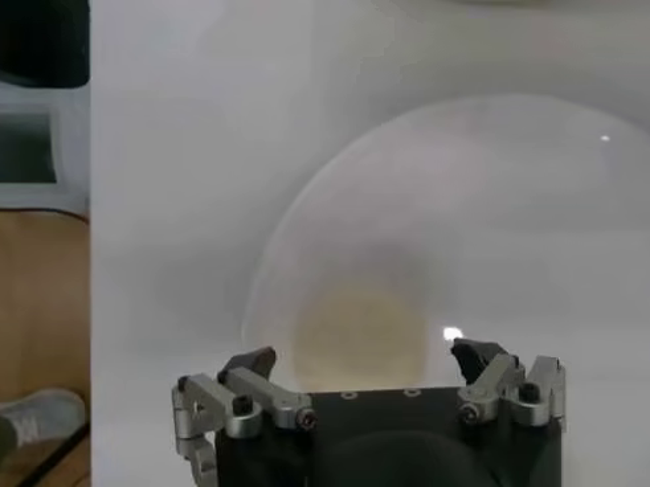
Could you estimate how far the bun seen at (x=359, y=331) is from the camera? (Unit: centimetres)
About 27.1 centimetres
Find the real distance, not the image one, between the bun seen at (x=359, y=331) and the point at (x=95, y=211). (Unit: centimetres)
About 17.9 centimetres
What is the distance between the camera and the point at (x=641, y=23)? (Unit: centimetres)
About 26.8 centimetres
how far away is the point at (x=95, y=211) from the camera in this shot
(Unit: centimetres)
About 27.4 centimetres
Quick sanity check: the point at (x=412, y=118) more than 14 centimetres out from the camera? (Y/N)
Y
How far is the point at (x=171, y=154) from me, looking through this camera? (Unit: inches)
About 10.7 inches
